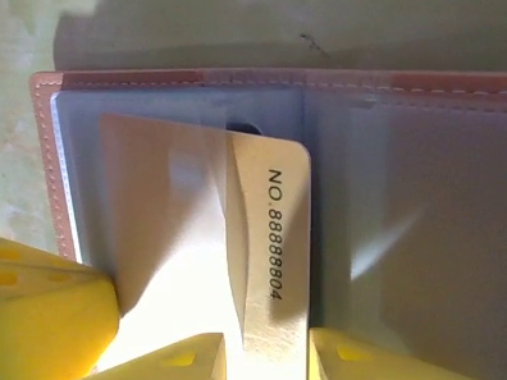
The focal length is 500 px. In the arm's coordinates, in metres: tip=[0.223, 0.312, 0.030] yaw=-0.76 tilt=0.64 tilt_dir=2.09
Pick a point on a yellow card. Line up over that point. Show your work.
Yellow card: at (202, 223)
Where the gripper would land: (281, 340)
Error right in the image: about -0.017 m
Error up in the image: about 0.021 m
Image right, in the arm's axes = (cos(yaw), sin(yaw)) = (cos(-0.76), sin(-0.76)) = (0.725, -0.689)
Image up, in the arm's axes = (-sin(yaw), cos(yaw)) = (0.689, 0.725)
Move = error right * image right + error up * image up = -0.017 * (0.725, -0.689) + 0.021 * (0.689, 0.725) = (0.002, 0.027) m
Target = tip + move = (0.223, 0.312) + (0.002, 0.027) = (0.225, 0.339) m
Distance to move = sqrt(0.002^2 + 0.027^2) = 0.027 m
Lined up before moving (within 0.02 m)? 0.027 >= 0.02, so no
